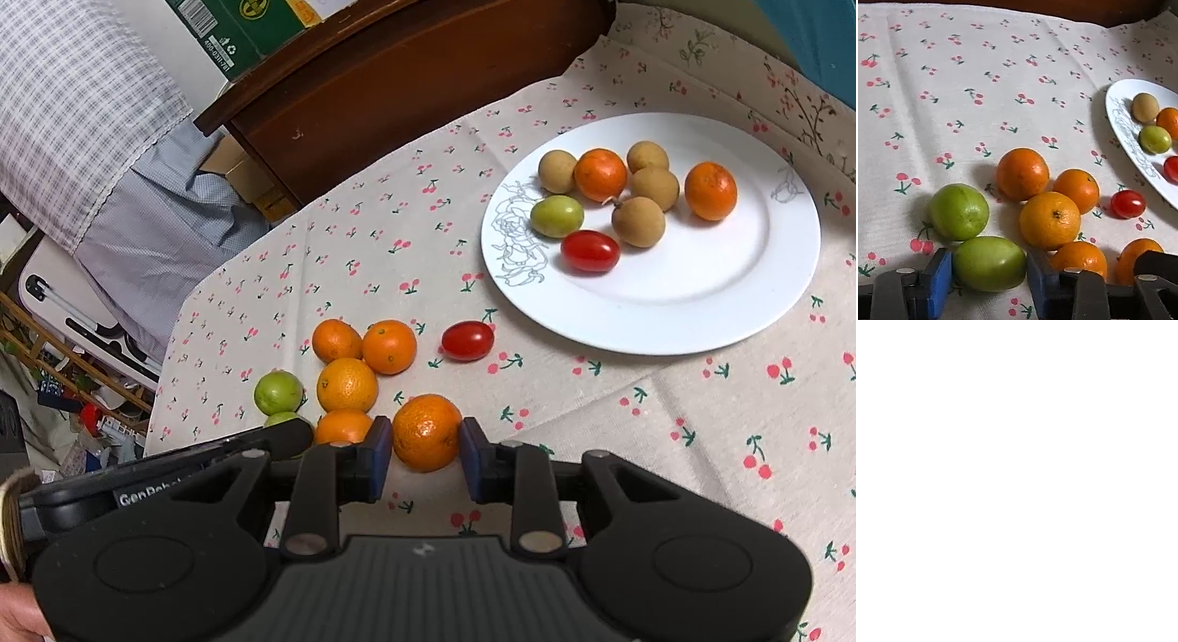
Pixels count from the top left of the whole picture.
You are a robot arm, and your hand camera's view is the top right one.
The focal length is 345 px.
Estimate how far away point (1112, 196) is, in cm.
22.9
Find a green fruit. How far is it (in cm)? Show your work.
Pixel: (988, 263)
Endpoints: (990, 235), (990, 292)
Span in the image = 292 - 235 = 57 px
True span: about 2.5 cm
Depth = focal length * true span / span in the image = 345 * 2.5 / 57 = 15.1 cm
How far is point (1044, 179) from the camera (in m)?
0.197
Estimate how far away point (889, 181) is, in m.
0.189
